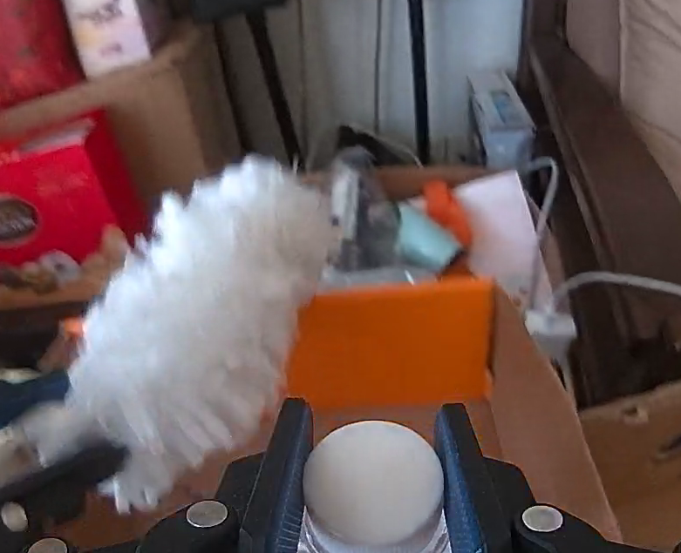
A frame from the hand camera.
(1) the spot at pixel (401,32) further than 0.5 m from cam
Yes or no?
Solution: Yes.
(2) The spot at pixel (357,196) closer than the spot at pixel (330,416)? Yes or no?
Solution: No.
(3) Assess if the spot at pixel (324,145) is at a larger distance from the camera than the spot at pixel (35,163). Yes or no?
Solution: Yes.
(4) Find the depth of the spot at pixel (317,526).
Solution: Approximately 0.097 m.
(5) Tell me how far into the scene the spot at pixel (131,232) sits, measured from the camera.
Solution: Approximately 0.641 m.
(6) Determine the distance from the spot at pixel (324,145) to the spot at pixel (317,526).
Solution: Approximately 0.917 m.
